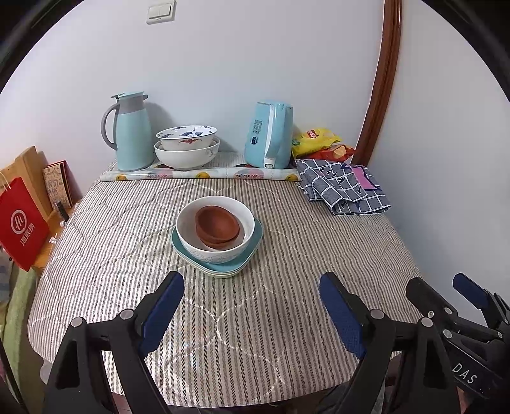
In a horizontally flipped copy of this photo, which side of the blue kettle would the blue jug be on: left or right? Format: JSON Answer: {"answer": "right"}
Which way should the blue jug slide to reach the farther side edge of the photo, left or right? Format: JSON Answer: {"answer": "right"}
